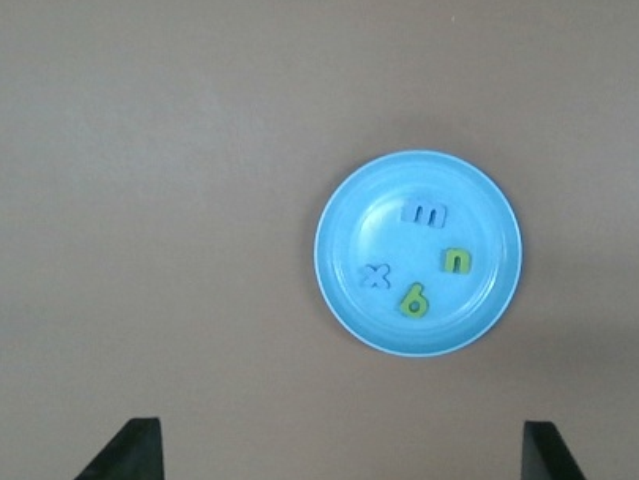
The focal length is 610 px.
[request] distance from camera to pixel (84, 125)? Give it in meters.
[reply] 0.636
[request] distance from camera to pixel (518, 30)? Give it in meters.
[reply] 0.586
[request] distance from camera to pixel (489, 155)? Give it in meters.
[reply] 0.596
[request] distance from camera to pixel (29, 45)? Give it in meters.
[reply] 0.636
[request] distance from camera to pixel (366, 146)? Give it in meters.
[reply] 0.608
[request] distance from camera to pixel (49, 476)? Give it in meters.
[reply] 0.664
